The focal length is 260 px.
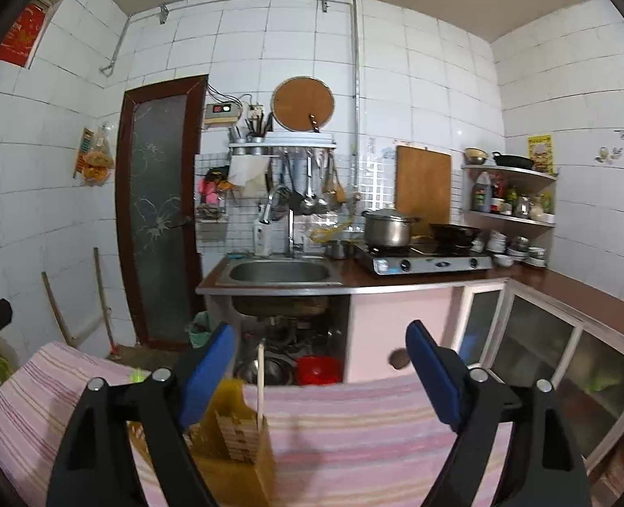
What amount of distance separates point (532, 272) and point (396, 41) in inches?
71.53

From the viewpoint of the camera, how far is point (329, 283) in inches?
40.07

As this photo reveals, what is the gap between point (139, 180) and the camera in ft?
4.377

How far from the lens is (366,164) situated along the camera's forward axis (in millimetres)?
1444

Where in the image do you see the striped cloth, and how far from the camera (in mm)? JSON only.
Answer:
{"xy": [359, 437], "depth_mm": 313}

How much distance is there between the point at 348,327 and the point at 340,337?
0.370 ft

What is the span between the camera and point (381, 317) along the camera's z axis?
1.079 metres

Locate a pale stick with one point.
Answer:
(261, 383)

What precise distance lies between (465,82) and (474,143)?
0.520 metres

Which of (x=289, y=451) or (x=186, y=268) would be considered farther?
(x=186, y=268)

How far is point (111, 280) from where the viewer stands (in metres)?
1.432

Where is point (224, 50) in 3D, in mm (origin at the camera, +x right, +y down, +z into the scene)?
(-574, -1296, 1183)

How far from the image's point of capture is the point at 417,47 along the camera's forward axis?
1.293 metres

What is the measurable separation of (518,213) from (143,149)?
2475 mm

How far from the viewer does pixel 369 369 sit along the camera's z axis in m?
1.144

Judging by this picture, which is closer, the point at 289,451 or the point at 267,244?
the point at 289,451

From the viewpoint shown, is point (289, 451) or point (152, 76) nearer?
point (289, 451)

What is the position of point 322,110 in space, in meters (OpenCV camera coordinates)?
(0.055, -0.845, 1.341)

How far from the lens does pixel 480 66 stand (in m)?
1.357
